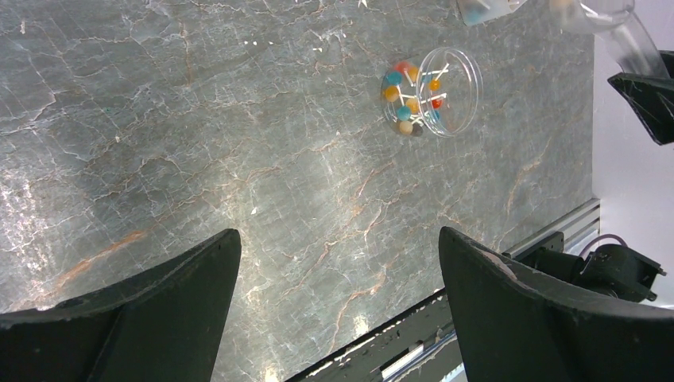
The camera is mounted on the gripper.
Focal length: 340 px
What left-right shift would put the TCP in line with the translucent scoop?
It's 8.5 in right.
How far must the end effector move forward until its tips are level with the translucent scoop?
About 8.1 in.
